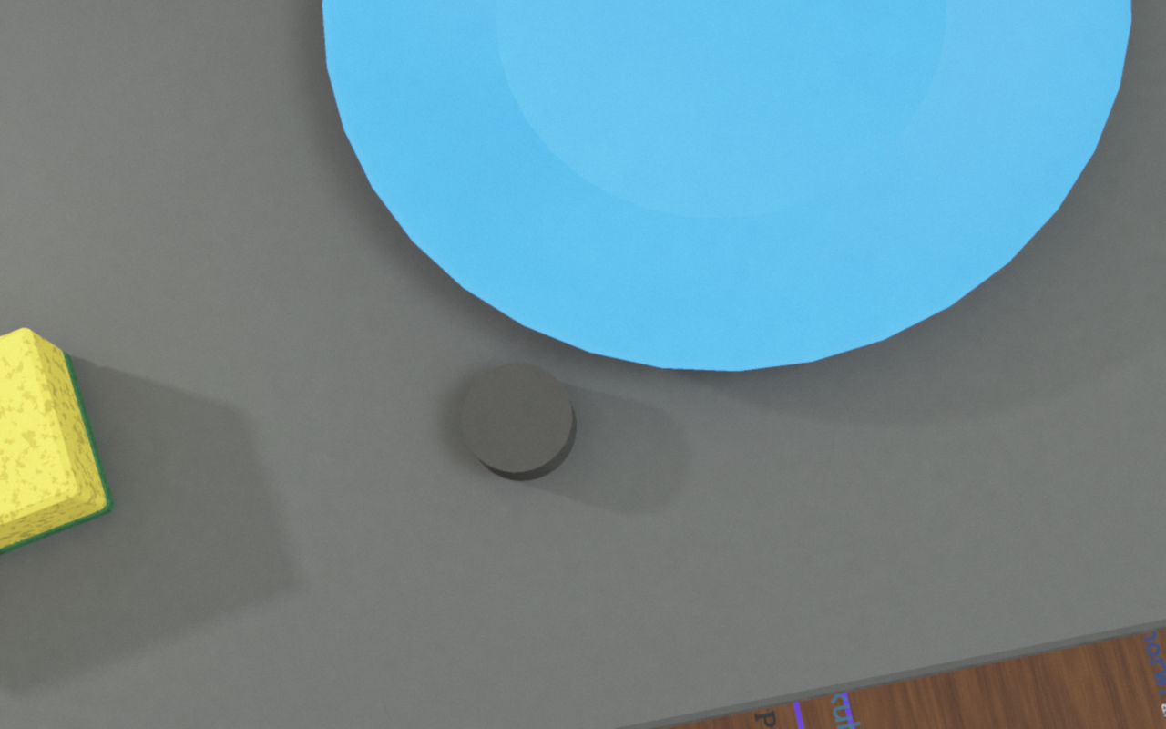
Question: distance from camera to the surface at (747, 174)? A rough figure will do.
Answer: 21 inches.

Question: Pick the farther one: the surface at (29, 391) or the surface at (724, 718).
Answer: Farther: the surface at (724, 718)

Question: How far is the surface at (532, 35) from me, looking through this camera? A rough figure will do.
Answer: Roughly 21 inches.

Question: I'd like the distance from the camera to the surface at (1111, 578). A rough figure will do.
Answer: Looks like 19 inches.

